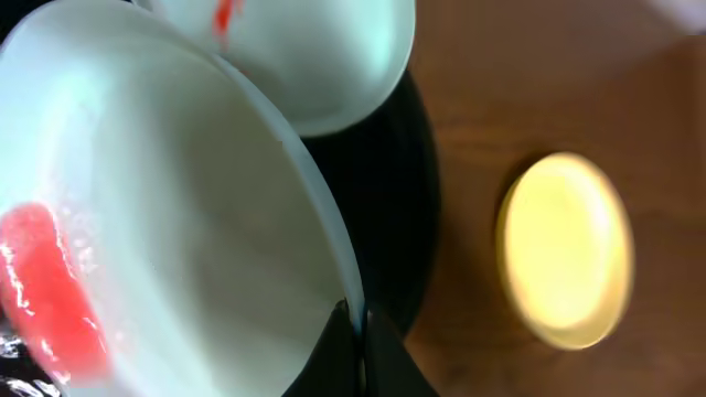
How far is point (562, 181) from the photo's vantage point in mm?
386

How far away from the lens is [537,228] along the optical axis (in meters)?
0.36

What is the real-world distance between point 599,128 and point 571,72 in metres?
0.08

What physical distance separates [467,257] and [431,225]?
0.05 m

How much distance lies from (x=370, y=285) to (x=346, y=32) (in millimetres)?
197

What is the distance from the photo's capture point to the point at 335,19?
27.8 centimetres

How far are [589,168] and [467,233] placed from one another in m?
0.21

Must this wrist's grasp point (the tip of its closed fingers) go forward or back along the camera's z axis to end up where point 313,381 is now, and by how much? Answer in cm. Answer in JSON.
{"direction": "back", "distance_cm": 3.7}

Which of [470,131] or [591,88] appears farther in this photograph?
[591,88]

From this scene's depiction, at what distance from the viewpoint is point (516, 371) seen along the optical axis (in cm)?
32.2

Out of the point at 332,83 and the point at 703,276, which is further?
the point at 703,276

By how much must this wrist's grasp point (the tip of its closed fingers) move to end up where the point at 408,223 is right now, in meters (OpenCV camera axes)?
(0.048, -0.013, 0.198)

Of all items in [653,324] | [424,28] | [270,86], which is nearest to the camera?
[270,86]

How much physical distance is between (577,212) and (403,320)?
25.0 centimetres

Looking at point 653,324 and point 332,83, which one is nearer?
point 332,83

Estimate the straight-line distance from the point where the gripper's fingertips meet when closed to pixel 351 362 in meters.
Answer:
0.03

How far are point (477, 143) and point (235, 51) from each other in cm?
23.2

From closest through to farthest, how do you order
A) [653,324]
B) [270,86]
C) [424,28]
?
[270,86], [424,28], [653,324]

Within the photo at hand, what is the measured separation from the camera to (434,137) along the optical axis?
0.32 meters

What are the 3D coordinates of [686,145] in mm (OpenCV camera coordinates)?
(525, -81, 553)

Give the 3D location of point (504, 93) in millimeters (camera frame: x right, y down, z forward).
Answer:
(165, -111, 379)

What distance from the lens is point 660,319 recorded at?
0.44 m

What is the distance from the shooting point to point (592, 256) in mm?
390

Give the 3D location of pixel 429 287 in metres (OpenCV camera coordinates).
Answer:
(0.066, 0.075, 0.296)

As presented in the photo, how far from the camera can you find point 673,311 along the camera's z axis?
457mm

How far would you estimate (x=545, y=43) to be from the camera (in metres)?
0.43

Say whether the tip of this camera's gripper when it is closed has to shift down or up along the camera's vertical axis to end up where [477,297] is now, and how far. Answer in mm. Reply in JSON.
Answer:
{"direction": "down", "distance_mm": 54}
